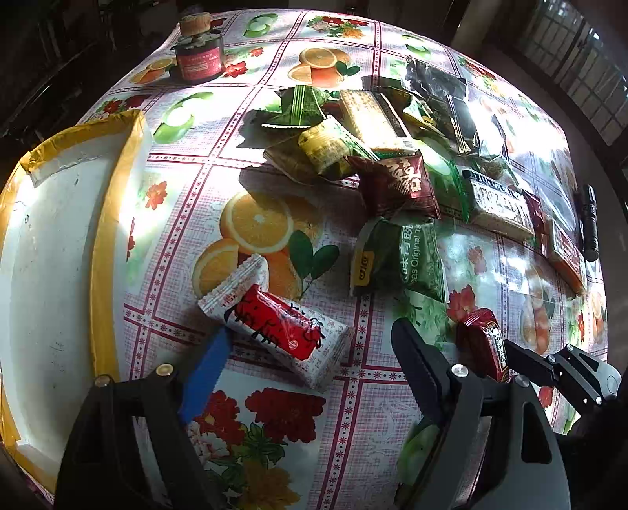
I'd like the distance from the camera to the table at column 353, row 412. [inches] 4.4
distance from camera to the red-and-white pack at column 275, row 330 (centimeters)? 10.6
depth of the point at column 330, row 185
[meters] 0.163
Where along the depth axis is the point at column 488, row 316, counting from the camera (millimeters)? 129
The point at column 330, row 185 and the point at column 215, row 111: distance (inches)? 5.5
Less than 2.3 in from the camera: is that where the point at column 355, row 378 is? No.
